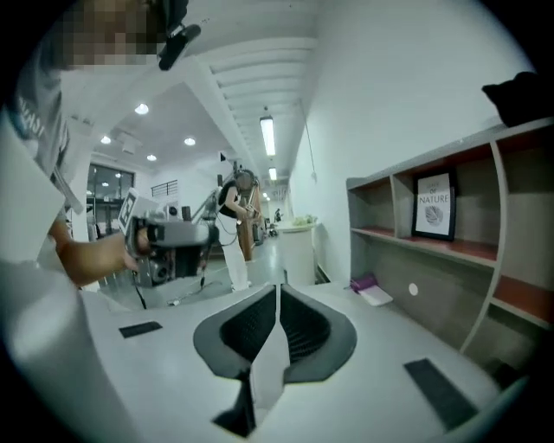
distance from the white sheet near x=378, y=297 to point x=290, y=128 - 2.87 m
measured depth of point x=365, y=131 - 0.53 m
point x=365, y=131 to point x=302, y=125 straight line - 1.61 m
